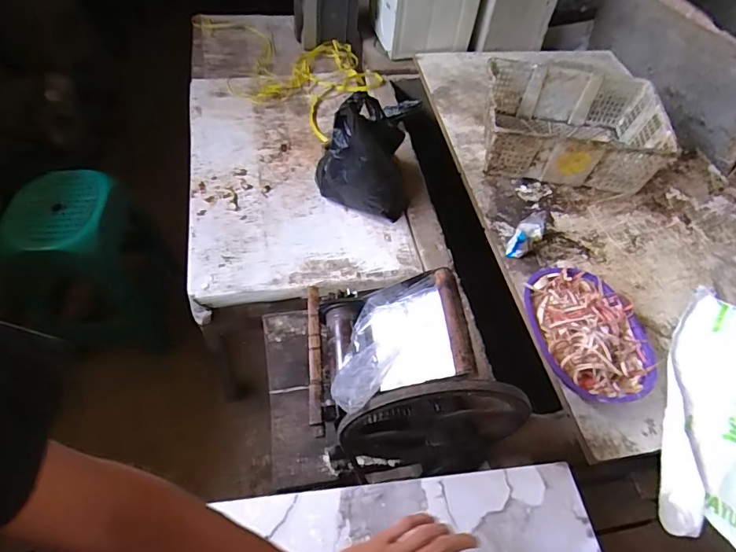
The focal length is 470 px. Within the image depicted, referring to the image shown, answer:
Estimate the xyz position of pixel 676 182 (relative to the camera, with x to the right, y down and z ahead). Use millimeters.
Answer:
(877, -265, 1336)

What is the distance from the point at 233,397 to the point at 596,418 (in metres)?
1.03

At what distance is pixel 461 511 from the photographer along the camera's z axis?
0.58 metres

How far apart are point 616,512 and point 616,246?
60.6 centimetres

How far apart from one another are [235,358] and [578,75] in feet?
4.41

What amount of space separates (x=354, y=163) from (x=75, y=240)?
75.8 centimetres

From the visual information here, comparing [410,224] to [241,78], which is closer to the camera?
[410,224]

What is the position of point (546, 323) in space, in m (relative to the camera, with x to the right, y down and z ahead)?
(0.358, 0.095, 0.940)

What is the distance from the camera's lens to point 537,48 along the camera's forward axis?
5.732ft

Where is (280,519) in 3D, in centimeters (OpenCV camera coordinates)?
(-10.5, 29.2, 56.4)

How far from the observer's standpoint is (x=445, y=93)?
1532mm

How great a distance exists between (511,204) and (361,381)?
0.83 m

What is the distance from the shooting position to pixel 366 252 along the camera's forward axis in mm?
1133

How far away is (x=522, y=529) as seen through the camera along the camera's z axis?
0.57m

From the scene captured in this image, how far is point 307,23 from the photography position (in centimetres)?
171.5

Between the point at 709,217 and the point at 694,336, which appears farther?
the point at 709,217

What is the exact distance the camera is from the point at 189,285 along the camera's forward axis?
1.05m

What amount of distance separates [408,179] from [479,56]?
722mm

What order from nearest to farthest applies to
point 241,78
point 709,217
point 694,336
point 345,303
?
point 345,303, point 694,336, point 709,217, point 241,78

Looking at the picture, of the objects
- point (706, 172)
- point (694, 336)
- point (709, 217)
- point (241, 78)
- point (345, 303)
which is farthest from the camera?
point (241, 78)

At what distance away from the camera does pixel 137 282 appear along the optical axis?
1757 mm

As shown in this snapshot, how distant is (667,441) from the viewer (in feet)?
2.73

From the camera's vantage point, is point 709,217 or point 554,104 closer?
point 709,217
